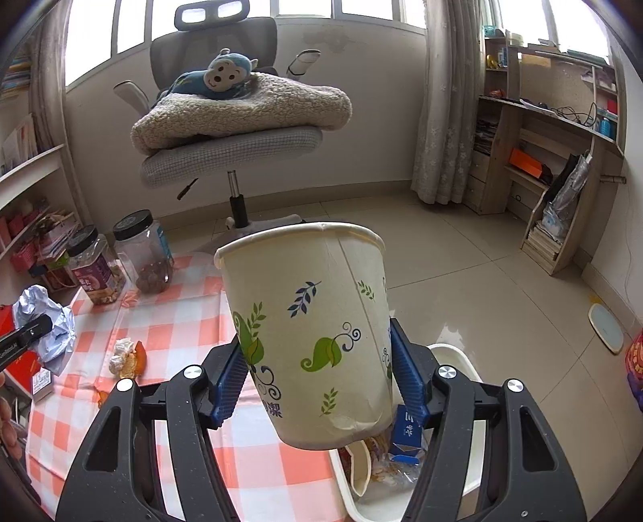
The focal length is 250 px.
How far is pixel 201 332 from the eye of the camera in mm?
363

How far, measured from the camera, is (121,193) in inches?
39.20

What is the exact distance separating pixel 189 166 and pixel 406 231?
0.95 meters

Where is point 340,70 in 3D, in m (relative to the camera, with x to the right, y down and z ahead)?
(0.098, -0.980, 0.981)

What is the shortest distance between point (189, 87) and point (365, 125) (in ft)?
3.24

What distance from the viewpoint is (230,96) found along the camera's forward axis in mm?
494

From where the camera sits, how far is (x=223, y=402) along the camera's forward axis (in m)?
0.07

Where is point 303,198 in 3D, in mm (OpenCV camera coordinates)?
(-104, -356, 1351)

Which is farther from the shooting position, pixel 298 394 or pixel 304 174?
pixel 304 174

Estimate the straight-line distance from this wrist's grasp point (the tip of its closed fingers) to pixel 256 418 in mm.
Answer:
216

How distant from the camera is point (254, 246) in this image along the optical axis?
3.42 inches

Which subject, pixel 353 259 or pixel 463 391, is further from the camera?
pixel 353 259

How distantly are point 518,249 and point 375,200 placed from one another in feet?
2.79

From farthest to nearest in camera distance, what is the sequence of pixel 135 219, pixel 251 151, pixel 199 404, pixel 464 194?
pixel 464 194 > pixel 251 151 > pixel 135 219 > pixel 199 404

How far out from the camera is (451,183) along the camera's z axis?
117.8 centimetres

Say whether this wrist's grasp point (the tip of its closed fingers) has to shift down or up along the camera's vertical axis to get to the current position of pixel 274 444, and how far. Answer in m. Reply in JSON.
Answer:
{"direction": "down", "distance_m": 0.175}

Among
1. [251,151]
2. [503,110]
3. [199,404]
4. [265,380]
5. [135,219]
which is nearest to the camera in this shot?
[199,404]

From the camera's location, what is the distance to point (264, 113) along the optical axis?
0.46 metres

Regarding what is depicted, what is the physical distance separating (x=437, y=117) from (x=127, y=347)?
1404 mm

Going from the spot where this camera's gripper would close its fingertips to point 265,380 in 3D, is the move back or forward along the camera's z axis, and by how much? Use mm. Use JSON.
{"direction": "back", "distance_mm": 42}

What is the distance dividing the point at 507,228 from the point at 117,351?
5.469 ft

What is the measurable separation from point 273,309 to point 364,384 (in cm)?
4.5

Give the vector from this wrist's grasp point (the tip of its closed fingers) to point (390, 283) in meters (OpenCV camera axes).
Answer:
(0.237, 0.034, 0.705)

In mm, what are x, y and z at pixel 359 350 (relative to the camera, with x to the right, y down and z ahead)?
(14, 32, 87)

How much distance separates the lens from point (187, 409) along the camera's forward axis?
0.182ft

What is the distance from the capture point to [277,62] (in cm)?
89.0
